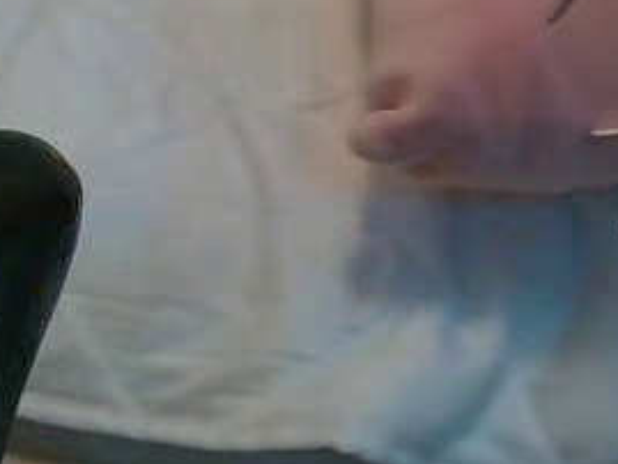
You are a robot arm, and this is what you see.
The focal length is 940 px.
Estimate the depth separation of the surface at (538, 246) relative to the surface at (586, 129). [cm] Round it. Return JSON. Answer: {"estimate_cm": 7}
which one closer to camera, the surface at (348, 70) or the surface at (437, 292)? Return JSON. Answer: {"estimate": "surface at (437, 292)"}
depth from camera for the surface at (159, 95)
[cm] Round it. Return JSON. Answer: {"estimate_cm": 39}
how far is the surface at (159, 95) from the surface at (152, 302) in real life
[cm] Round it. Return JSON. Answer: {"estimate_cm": 10}
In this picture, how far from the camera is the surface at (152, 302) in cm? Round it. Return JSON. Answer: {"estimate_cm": 34}
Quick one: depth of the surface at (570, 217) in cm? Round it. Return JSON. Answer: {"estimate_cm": 35}
